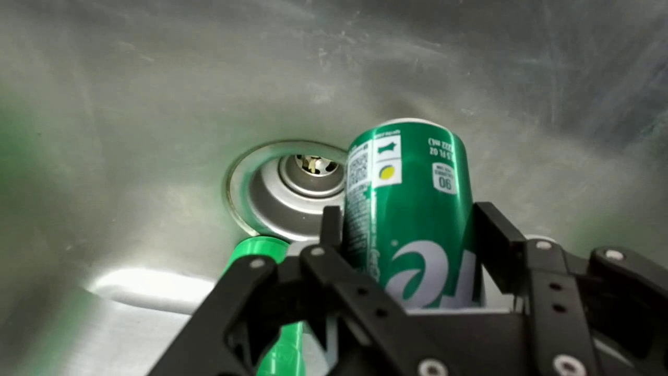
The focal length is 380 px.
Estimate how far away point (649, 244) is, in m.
0.20
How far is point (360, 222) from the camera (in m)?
0.15
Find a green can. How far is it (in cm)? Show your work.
Position in the image: (414, 182)
Edges: (344, 221), (471, 210)
Size in pixels = √((471 - 344)² + (221 - 210)²) = 127 px
True size ≈ 5.0 cm
Depth = focal length · true size / size in pixels = 380 · 5.0 / 127 = 15.0 cm
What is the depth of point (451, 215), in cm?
14.1
